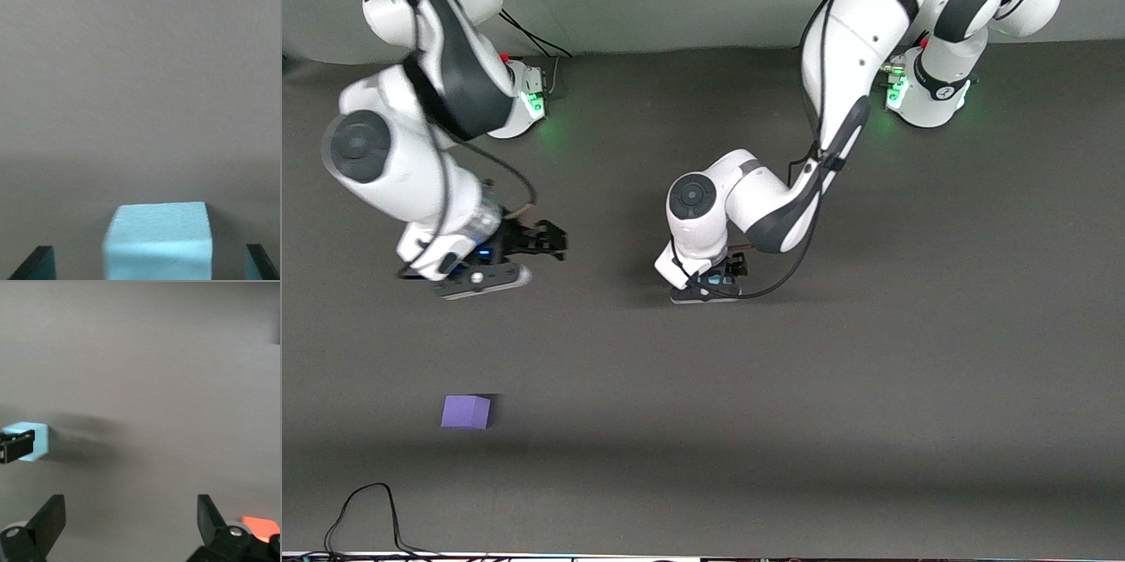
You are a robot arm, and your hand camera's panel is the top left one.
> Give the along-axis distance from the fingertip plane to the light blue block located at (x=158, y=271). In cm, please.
0.7 cm
